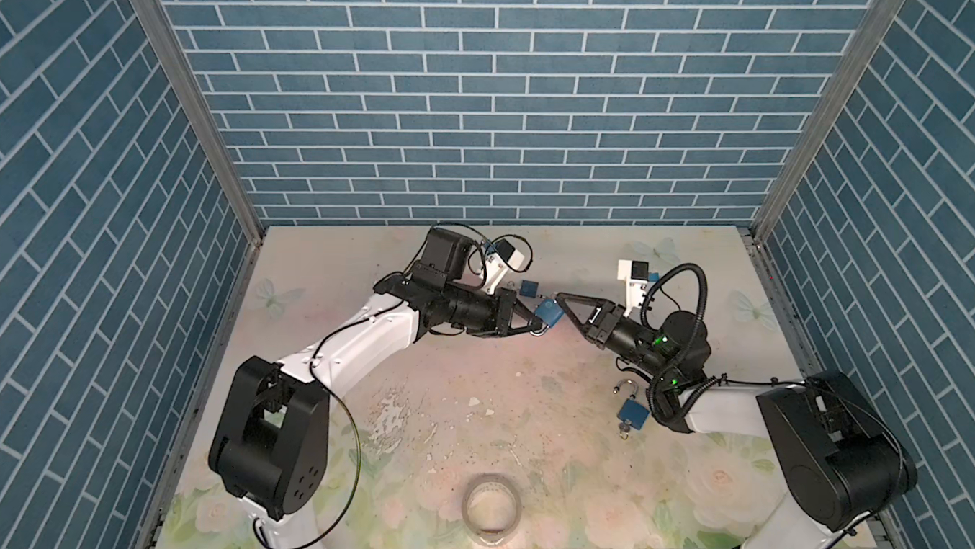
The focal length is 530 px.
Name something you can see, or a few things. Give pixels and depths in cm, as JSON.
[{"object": "clear tape roll", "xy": [492, 503], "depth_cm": 84.8}]
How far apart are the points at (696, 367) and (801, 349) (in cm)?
51.5
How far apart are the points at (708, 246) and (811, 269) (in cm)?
21.3
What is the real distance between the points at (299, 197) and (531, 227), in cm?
53.4
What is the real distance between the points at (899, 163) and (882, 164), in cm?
3.4
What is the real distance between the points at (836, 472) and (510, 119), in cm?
79.5
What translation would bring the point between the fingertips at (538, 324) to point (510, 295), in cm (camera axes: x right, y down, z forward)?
-4.6, -4.8, -6.6
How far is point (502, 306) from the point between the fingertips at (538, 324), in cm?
10.5
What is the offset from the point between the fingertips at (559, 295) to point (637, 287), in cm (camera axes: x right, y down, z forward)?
11.7, -1.4, -2.7
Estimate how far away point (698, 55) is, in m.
0.950
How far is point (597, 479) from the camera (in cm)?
87.9
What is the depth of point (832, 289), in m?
1.027
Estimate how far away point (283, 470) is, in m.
0.475
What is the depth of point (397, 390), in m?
0.979
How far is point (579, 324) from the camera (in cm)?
80.7
